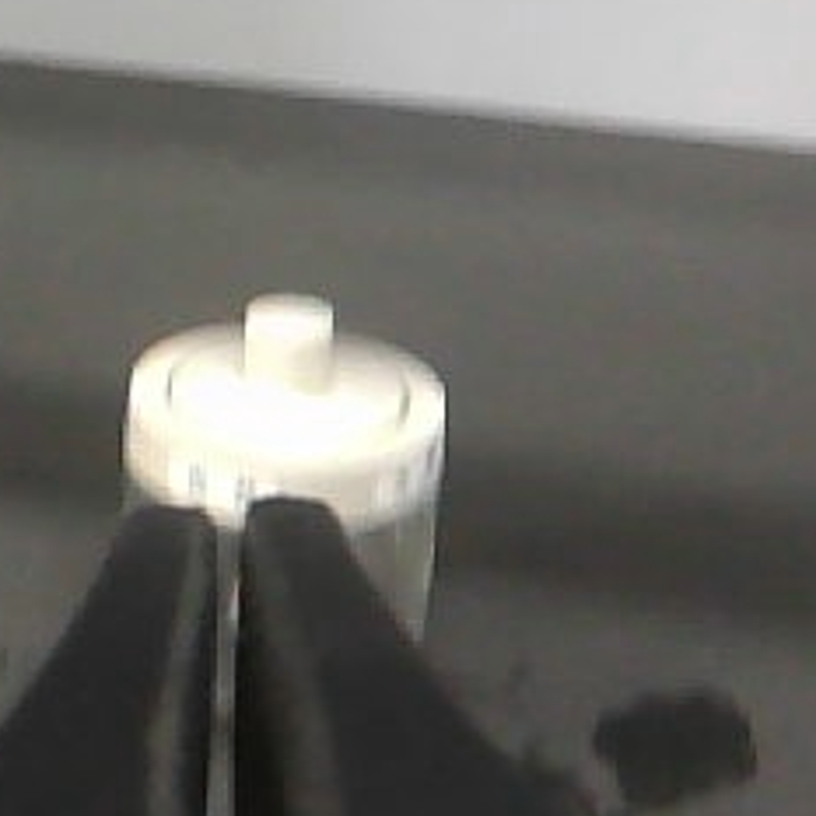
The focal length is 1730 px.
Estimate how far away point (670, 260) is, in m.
0.78
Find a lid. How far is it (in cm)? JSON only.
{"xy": [253, 411], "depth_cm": 42.3}
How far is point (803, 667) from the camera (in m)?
0.48
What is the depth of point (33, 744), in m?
0.09
